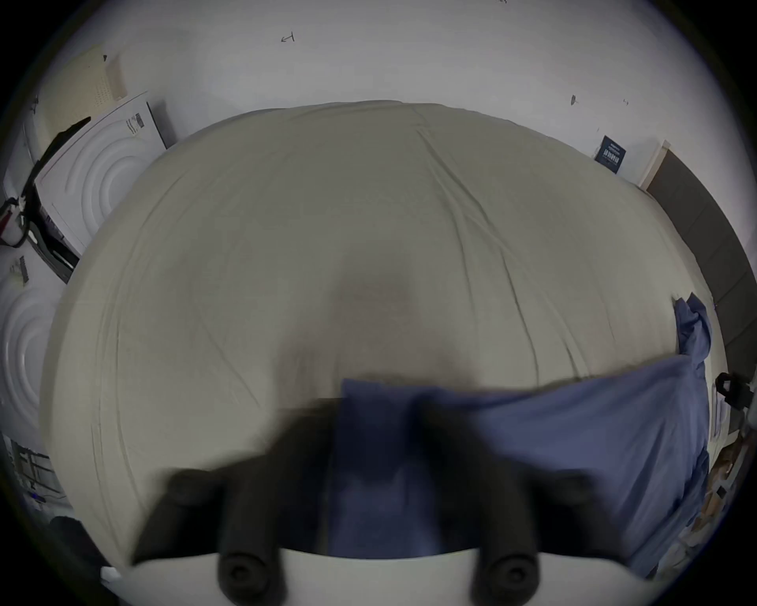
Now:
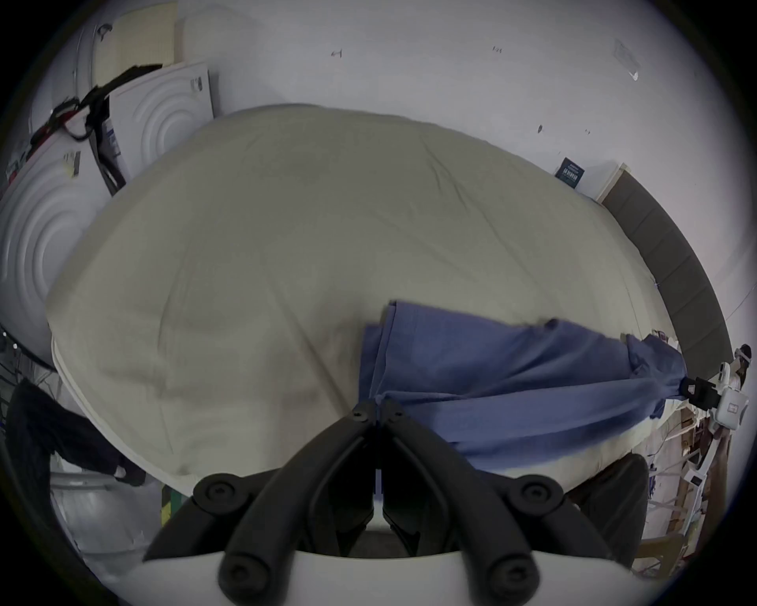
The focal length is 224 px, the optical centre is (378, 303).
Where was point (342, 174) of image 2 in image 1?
[219, 289]
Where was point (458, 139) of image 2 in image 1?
[474, 123]
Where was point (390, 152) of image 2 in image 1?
[346, 176]
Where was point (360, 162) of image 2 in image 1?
[268, 232]
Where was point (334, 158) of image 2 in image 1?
[226, 229]
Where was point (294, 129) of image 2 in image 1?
[211, 164]
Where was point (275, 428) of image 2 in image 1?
out of view
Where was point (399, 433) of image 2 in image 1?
on the gripper
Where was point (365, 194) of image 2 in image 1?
[250, 372]
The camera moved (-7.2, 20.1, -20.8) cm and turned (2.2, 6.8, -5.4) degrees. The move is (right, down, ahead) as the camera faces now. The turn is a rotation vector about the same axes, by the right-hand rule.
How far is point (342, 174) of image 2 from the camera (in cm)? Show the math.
Same point in image 1: (219, 289)
Lens distortion: too large to triangulate
Estimated depth ≈ 33.5 cm
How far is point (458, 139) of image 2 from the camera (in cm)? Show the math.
Same point in image 1: (474, 123)
Lens distortion: too large to triangulate
Estimated depth ≈ 61.4 cm
